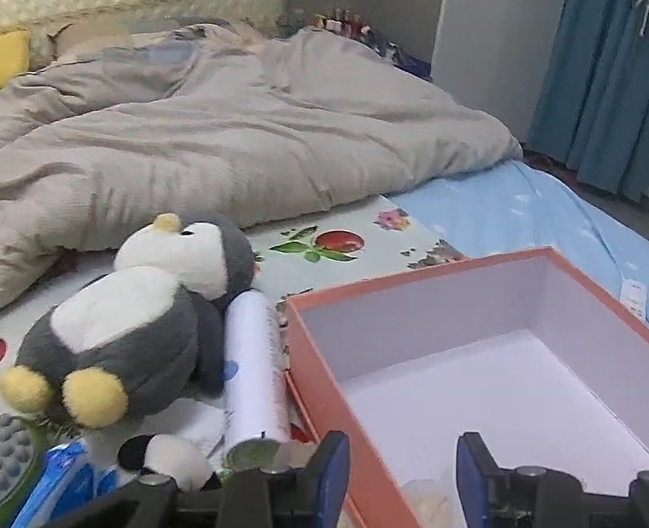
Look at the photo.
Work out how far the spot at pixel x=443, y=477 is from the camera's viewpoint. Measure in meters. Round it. 0.46 m
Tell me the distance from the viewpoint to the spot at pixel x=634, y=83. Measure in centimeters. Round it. 199 cm
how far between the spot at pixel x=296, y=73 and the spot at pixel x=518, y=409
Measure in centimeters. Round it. 93 cm
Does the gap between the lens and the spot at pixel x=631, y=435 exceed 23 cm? yes
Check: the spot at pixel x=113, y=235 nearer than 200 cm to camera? yes
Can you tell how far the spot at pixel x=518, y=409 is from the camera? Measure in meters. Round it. 0.53 m
